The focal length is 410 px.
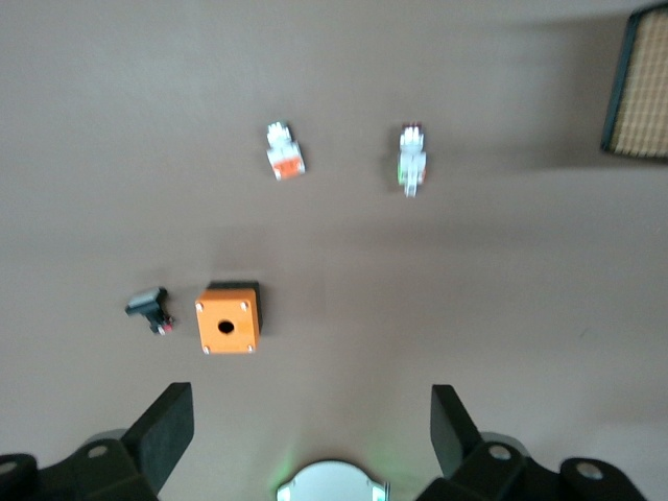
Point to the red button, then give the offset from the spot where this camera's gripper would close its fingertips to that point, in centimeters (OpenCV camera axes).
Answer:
(227,326), offset (-13.8, 3.3, 37.8)

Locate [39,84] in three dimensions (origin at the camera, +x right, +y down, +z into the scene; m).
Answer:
(-0.358, -0.206, 0.482)

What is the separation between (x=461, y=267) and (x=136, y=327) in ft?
1.592

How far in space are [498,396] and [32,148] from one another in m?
0.754

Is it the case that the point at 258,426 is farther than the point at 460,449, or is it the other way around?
the point at 258,426

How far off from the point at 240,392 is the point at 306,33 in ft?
1.715

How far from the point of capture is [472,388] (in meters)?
0.644

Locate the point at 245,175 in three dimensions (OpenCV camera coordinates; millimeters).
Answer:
(-118, -103, 524)

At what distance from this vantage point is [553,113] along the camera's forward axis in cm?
50.0

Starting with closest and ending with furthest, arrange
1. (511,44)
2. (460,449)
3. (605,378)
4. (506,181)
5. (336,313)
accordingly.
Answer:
(460,449), (511,44), (506,181), (336,313), (605,378)

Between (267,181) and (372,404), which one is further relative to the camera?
(372,404)

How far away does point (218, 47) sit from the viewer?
1.545ft

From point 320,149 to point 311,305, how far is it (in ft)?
0.726

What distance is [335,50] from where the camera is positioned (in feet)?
1.553

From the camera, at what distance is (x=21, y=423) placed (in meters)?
0.660

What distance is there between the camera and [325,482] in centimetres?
69.7

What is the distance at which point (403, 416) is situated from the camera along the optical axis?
662mm

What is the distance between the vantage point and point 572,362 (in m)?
0.628
